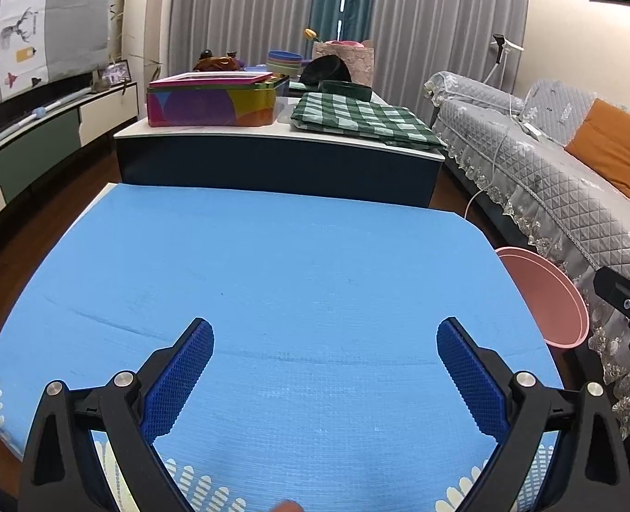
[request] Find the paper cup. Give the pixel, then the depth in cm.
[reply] can't see any paper cup
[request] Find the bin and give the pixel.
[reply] (553, 299)
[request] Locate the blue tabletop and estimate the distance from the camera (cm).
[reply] (280, 272), 33 cm
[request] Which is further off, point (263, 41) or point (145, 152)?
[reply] point (263, 41)
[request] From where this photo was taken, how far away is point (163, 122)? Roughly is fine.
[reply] 42 cm
